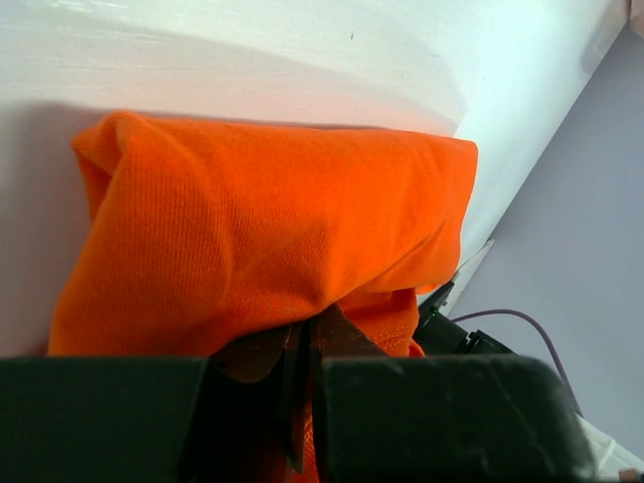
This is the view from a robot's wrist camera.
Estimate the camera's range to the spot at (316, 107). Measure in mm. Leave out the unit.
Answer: 116
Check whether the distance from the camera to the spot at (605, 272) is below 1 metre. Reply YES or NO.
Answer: YES.
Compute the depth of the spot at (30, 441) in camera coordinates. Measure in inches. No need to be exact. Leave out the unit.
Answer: 1
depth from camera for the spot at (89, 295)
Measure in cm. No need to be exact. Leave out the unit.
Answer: 7
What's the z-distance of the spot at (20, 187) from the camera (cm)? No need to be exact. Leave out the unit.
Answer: 7
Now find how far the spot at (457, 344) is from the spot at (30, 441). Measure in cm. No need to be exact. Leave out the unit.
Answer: 52
